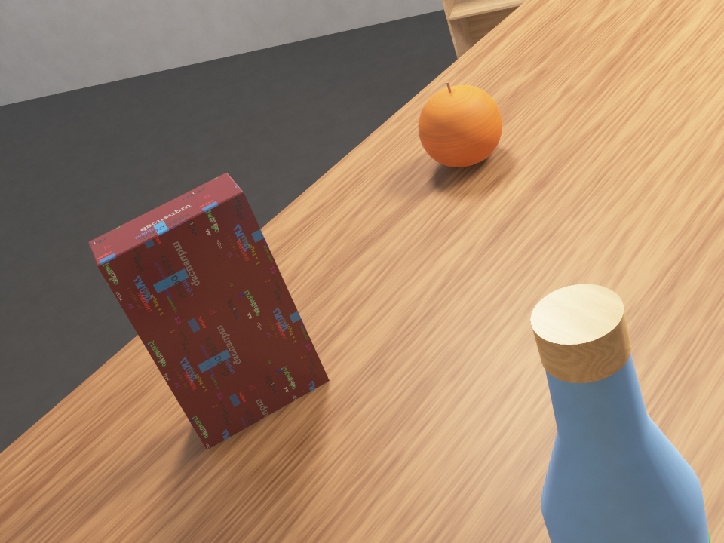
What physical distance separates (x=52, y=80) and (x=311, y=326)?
12.641 ft

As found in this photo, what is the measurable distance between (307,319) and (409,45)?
8.999 ft

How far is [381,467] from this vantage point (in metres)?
0.58

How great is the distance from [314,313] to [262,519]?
0.21 meters

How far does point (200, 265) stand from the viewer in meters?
0.59

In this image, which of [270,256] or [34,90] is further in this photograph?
[34,90]

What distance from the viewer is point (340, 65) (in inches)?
133.63

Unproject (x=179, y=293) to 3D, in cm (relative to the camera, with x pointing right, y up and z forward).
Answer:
(-12.0, -1.5, 59.0)

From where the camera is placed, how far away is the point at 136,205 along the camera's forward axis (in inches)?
116.62

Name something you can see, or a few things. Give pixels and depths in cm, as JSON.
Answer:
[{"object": "box", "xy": [211, 308], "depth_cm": 60.4}]

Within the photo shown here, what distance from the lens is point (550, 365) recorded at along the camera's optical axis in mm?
295

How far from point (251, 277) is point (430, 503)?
0.620 ft

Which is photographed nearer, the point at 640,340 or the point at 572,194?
the point at 640,340

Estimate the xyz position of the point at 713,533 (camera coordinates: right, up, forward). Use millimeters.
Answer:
(185, -138, 474)

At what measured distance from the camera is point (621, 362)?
29.0cm

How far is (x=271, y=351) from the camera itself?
638mm

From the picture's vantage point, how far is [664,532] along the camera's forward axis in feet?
1.04

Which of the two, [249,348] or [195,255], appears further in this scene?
[249,348]
